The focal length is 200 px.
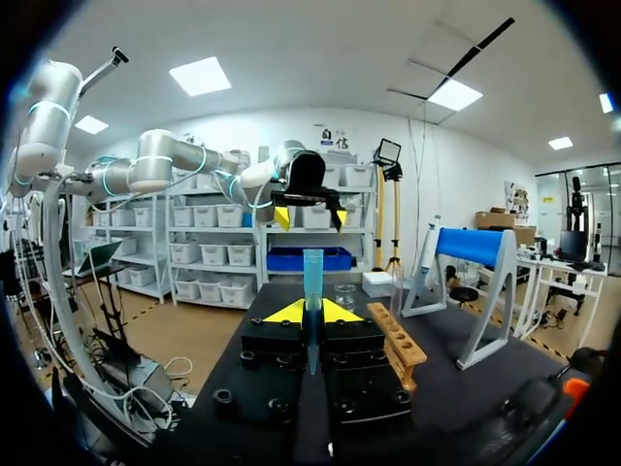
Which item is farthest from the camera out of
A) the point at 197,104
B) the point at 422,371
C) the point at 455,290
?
the point at 197,104

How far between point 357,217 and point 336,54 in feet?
5.602

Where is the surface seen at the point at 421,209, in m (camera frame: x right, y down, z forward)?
(1.523, -0.256, 2.631)

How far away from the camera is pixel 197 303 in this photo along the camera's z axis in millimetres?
2017

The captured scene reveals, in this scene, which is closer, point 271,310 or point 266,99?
point 271,310

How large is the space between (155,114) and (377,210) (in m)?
3.398

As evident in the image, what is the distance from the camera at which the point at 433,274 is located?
2604 millimetres

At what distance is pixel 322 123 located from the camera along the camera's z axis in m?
2.529

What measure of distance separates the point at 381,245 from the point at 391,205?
1.772 feet

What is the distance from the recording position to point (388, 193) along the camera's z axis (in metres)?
2.558

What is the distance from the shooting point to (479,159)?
2683mm

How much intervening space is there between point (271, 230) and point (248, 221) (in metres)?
0.263

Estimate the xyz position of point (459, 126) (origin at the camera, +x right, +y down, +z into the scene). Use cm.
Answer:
(241.7, -167.5, 247.6)

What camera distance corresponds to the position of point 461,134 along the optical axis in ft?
8.695

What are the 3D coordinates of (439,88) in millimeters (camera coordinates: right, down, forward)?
(1477, -1641, 1676)

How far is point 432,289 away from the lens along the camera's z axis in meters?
2.498

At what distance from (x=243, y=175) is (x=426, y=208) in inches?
109.39

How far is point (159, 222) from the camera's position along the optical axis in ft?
7.017

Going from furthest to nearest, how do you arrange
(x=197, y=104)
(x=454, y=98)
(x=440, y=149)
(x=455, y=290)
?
(x=440, y=149) > (x=197, y=104) > (x=454, y=98) > (x=455, y=290)

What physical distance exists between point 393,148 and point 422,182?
3.658 ft

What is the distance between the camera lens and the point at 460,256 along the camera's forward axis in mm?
379

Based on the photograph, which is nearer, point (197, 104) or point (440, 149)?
point (197, 104)
